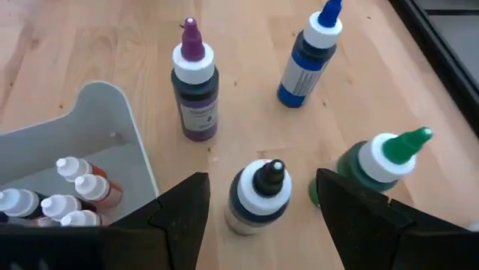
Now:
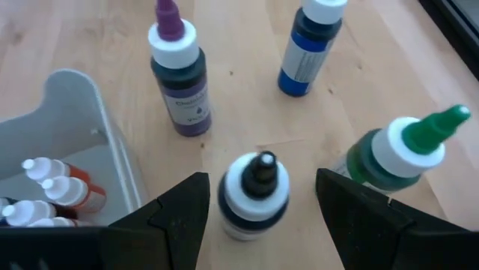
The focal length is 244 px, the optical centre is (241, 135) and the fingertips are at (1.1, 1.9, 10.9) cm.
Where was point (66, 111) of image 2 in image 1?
[93, 117]
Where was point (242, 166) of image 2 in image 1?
[255, 170]
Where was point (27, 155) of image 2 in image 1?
[54, 154]
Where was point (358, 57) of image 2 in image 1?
[349, 73]
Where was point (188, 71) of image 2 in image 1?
[203, 86]
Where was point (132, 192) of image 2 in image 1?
[156, 189]
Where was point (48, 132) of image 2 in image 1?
[74, 134]
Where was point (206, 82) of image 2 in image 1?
[217, 95]
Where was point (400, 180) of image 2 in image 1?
[382, 184]
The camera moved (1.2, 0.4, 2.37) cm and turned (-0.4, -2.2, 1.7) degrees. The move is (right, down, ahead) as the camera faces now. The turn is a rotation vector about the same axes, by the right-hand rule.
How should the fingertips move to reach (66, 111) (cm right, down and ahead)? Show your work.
Same point in image 1: (93, 117)
Lens distortion: small
Without the rotation = (93, 117) rotated by (0.4, 2.2, -1.7) degrees = (105, 120)
Shift in x = 105 - 66 = 39 px
Pixels from centre = 105 - 241 = -136 px
Depth = (focal length * move right - pixels from centre * move ahead) / shift = (244 * 1.2 - (-136) * 2.37) / 39 = (292.8 - (-322.32)) / 39 = 615.12 / 39 = 15.8 cm
Right of the camera ≈ -11.5 cm
Down from the camera ≈ -1.6 cm
Offset = (right, down, depth) - fingertips = (-11.5, -1.6, 15.8) - (1.1, 1.9, 10.9) = (-12.6, -3.5, 4.9) cm
Between the fingers? no
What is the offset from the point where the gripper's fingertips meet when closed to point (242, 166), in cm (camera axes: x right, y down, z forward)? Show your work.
Same point in image 1: (255, 170)
Lens distortion: small
Without the rotation = (255, 170) rotated by (0.4, 2.2, -1.7) degrees = (265, 168)
Shift in x = 265 - 242 = 23 px
Pixels from centre = 265 - 241 = 24 px
Depth = (focal length * move right - pixels from centre * move ahead) / shift = (244 * 1.2 - 24 * 2.37) / 23 = (292.8 - 56.88) / 23 = 235.92 / 23 = 10.3 cm
Right of the camera = (x - centre x) * depth / focal length = (242 - 241) * 10.3 / 244 = 0.0 cm
Down from the camera = (y - centre y) * depth / focal length = (166 - 135) * 10.3 / 244 = 1.3 cm
Offset = (right, down, depth) - fingertips = (0.0, 1.3, 10.3) - (1.1, 1.9, 10.9) = (-1.1, -0.6, -0.6) cm
Between the fingers? yes
